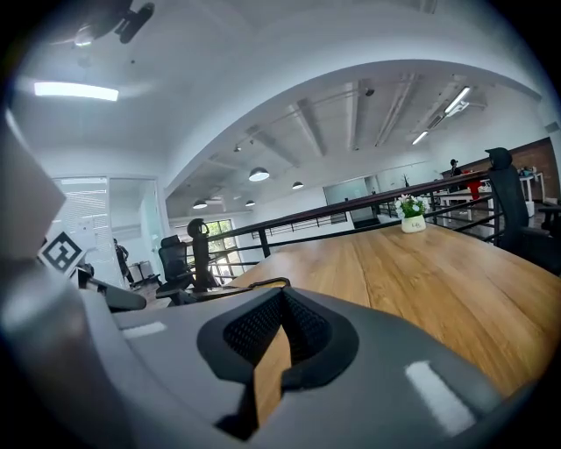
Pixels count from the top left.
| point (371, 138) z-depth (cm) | 430 |
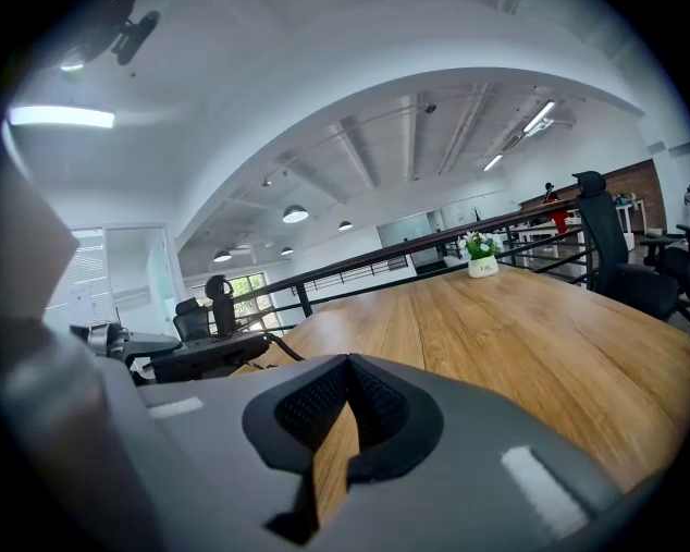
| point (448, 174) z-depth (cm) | 477 |
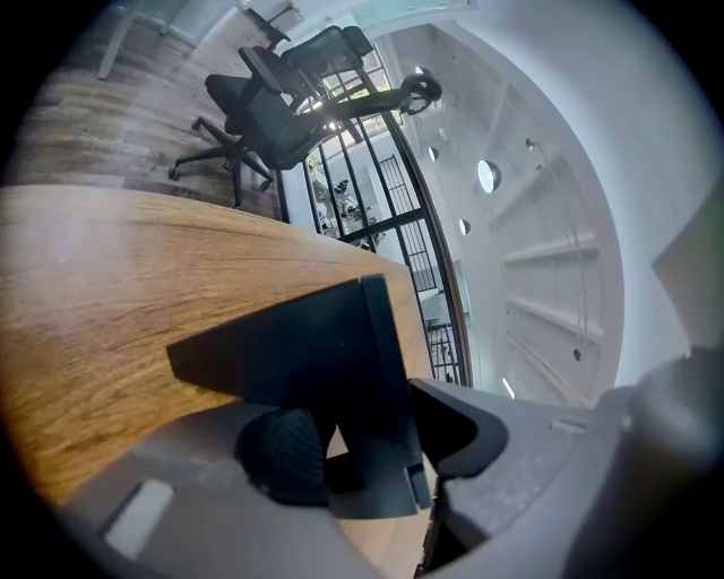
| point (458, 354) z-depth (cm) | 89 |
